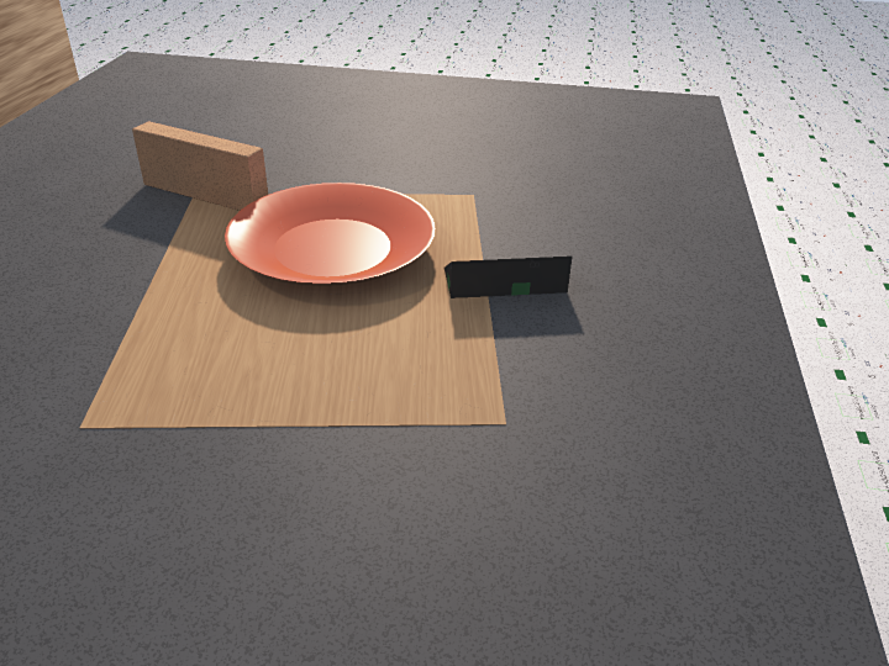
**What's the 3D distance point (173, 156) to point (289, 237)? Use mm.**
143

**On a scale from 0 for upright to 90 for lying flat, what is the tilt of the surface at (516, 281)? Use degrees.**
0

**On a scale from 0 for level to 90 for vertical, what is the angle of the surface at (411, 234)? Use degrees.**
28

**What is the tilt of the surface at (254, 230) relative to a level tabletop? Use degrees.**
28

